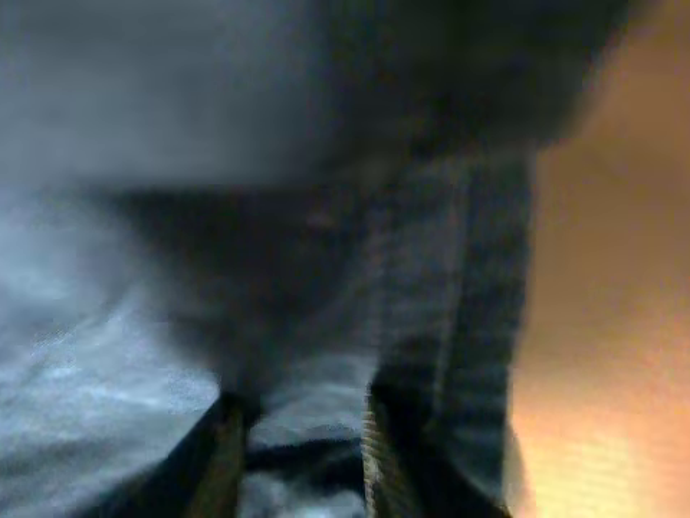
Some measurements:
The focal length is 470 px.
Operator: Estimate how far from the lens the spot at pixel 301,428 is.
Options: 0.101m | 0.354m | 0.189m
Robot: 0.101m
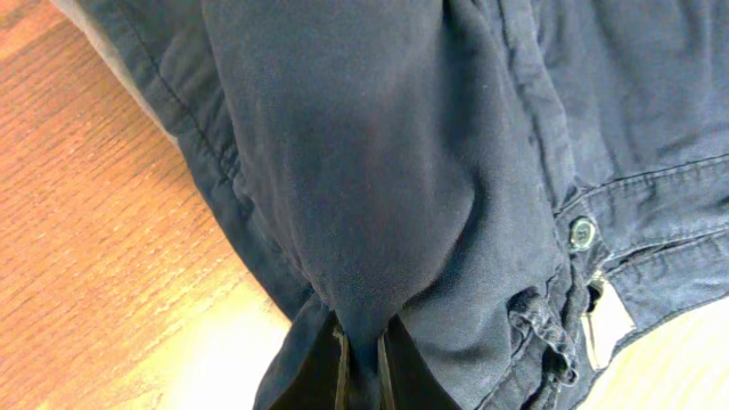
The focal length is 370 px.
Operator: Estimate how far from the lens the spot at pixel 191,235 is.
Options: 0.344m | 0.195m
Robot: 0.195m
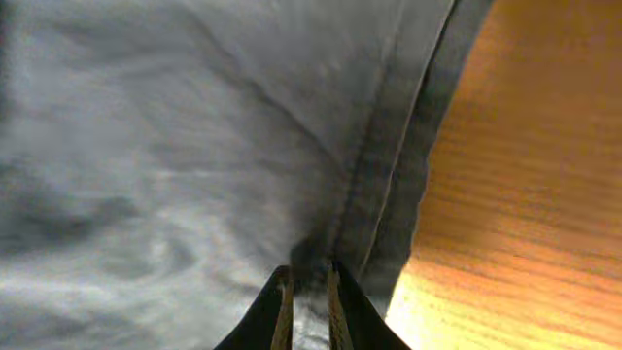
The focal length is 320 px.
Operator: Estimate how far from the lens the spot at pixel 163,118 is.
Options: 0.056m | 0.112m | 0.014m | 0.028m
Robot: 0.112m
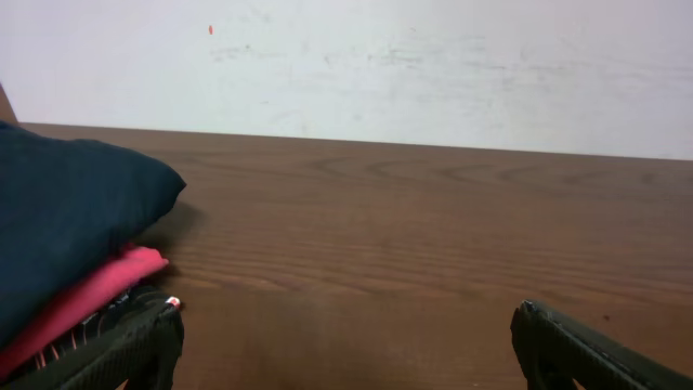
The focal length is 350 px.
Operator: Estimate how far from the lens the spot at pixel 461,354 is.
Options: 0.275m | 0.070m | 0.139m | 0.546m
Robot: 0.275m
